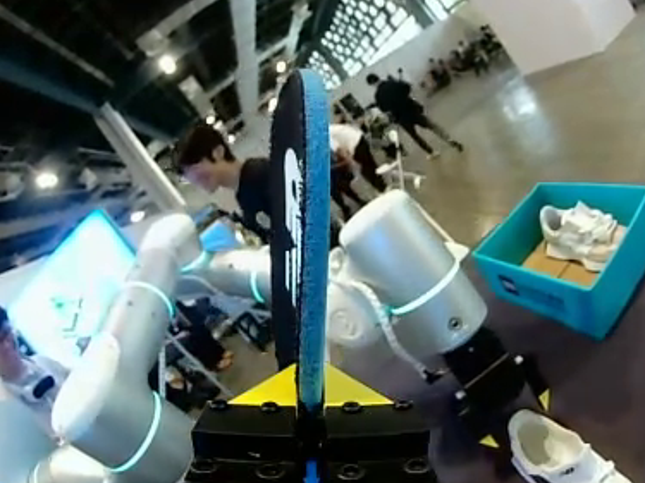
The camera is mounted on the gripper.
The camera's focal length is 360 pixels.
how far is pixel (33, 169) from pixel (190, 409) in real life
5.01 m

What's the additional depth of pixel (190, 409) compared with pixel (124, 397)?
3.04 m

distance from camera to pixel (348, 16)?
7.16 m

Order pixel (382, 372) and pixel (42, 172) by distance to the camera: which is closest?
pixel (382, 372)

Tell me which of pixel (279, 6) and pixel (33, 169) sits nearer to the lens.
pixel (33, 169)

